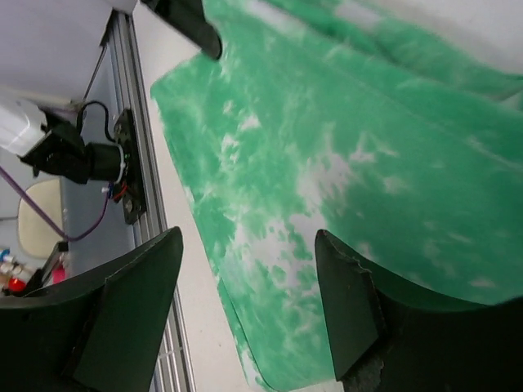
- Would you say the green cloth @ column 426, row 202 is less than 9 in from the gripper's fingertips?
(A) No
(B) Yes
- B
